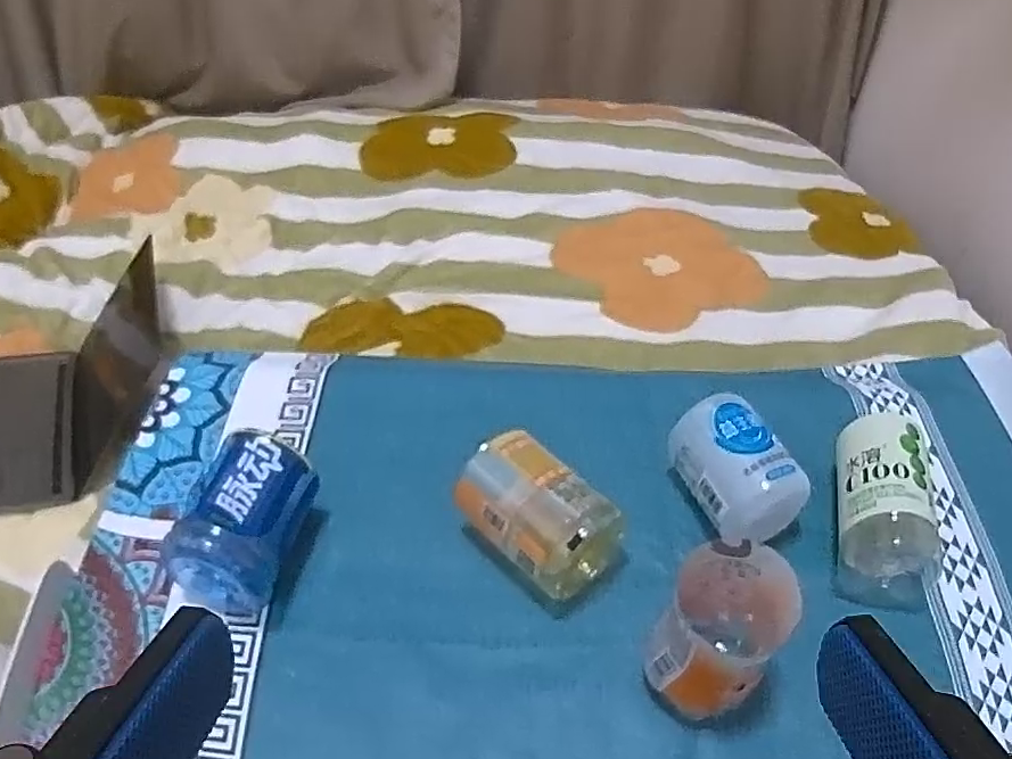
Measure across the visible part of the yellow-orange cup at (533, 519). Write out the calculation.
Real size ~ 5.9 cm
Edges: (498, 555), (577, 475)
Size in pixels = sqrt((577 - 498)**2 + (555 - 475)**2) = 112 px
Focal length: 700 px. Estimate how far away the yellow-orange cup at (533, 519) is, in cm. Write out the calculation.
Depth = focal length * real size / size in pixels = 700 * 5.9 / 112 = 36.9 cm
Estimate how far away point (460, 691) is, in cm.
33.6
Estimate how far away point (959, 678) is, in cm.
33.8
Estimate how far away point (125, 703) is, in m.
0.077
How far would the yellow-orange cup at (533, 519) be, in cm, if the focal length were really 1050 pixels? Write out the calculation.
Depth = focal length * real size / size in pixels = 1050 * 5.9 / 112 = 55.3 cm
